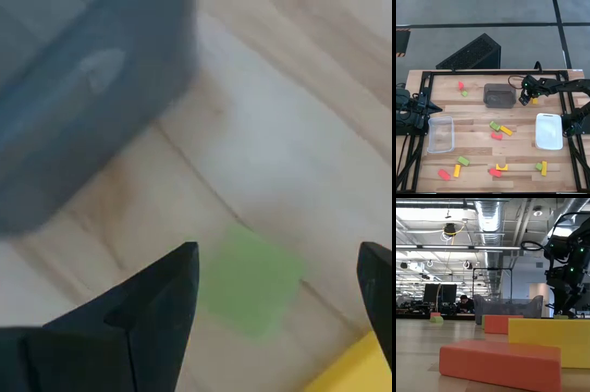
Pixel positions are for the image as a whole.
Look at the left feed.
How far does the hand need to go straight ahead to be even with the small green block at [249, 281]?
0.026 meters.

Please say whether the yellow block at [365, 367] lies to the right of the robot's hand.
Yes.

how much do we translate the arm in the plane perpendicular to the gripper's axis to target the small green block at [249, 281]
0.010 meters left and 0.026 meters down.

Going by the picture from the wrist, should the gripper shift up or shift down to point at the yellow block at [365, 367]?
Down.

